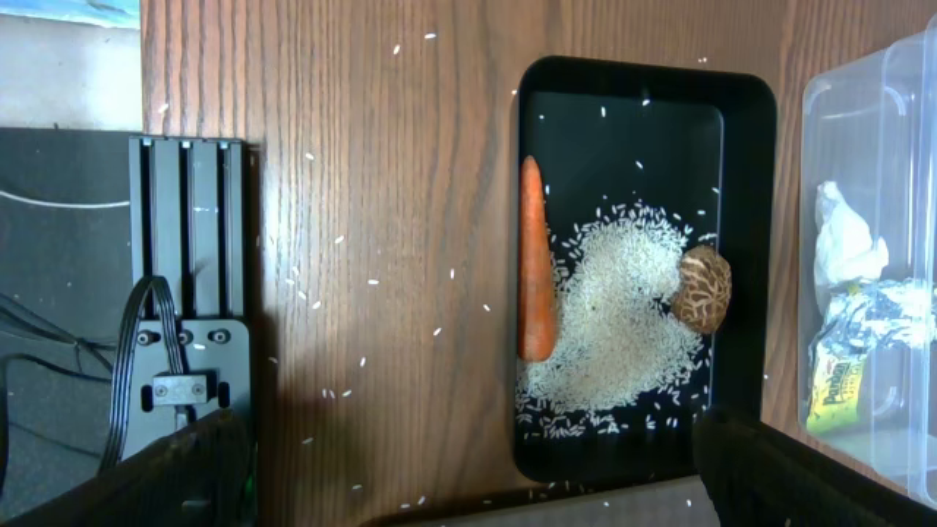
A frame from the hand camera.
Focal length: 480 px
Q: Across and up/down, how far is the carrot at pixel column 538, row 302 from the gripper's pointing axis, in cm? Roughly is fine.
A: Move the gripper 4 cm right and 9 cm down.
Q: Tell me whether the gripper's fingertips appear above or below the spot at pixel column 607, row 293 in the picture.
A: The gripper's fingertips appear below the spot at pixel column 607, row 293 in the picture.
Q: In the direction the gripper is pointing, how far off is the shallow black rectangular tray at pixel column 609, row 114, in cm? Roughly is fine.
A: Roughly 28 cm.
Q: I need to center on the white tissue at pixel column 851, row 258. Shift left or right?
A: Looks like right.
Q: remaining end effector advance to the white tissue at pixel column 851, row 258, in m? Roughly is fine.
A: About 0.26 m.
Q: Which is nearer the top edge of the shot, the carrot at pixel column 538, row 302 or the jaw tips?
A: The carrot at pixel column 538, row 302 is closer to the top edge than the jaw tips.
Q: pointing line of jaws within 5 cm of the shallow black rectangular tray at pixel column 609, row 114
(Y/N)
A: N
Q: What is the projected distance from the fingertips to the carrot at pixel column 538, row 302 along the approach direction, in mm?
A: Roughly 196 mm.
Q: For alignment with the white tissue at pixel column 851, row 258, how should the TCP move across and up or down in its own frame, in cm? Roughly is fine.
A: Go 29 cm right and 8 cm down.
